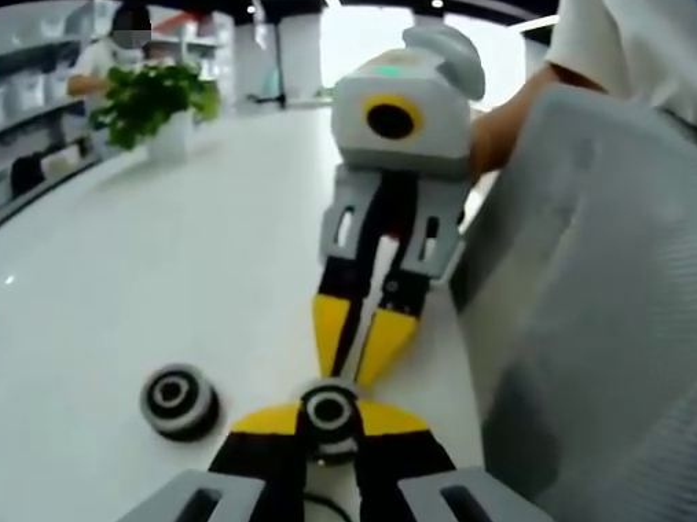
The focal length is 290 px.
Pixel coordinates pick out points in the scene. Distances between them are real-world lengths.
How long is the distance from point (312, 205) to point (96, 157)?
7.910 ft

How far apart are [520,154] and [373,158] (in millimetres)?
139

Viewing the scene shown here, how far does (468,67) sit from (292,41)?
546.3 centimetres

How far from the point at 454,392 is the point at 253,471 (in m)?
0.12

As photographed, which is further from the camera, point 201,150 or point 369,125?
point 201,150

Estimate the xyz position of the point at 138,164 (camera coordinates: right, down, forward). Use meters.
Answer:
(-0.627, -0.300, 0.681)

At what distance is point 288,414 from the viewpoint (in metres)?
0.10

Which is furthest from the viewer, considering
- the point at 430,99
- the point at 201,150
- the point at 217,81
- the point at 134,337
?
the point at 217,81

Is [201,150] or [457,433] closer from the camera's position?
[457,433]

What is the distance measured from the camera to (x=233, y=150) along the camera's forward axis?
0.67 m

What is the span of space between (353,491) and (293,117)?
145.4 centimetres

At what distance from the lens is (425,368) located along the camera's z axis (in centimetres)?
16.1

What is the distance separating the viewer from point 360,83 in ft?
0.38

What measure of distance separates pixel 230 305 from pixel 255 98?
2.01 meters

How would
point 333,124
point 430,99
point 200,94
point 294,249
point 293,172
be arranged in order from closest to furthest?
point 430,99 → point 333,124 → point 294,249 → point 293,172 → point 200,94

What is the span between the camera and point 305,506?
0.306ft

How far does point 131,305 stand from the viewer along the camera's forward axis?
19.3 centimetres

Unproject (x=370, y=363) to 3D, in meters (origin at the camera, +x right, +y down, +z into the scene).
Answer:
(0.011, 0.050, 0.136)

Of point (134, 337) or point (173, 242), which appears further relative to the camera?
point (173, 242)

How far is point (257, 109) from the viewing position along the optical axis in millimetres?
1749

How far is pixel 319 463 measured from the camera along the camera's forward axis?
11.1 cm

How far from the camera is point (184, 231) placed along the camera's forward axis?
299 mm

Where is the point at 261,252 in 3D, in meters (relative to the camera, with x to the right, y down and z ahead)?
(-0.080, -0.008, 0.262)
